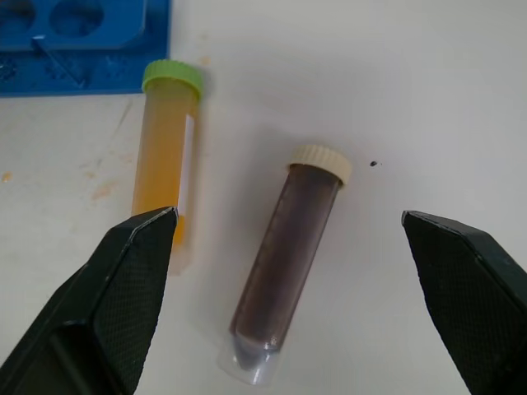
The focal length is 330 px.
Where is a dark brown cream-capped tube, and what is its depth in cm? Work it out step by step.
Pixel: (319, 170)
Edge pixels: (258, 254), (308, 273)
Span in the image = √((308 - 258)² + (273 - 254)²) = 53 px
True span ≈ 2.8 cm
Distance = focal length · true span / span in the image = 330 · 2.8 / 53 = 17.4 cm
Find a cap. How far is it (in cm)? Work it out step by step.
Pixel: (176, 70)
Edge pixels: (144, 73), (202, 82)
Span in the image = √((202 - 144)² + (82 - 73)²) = 59 px
True span ≈ 3.4 cm
Distance = focal length · true span / span in the image = 330 · 3.4 / 59 = 19.0 cm
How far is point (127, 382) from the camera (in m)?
0.066
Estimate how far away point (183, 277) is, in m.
0.185
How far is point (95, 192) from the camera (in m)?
0.202
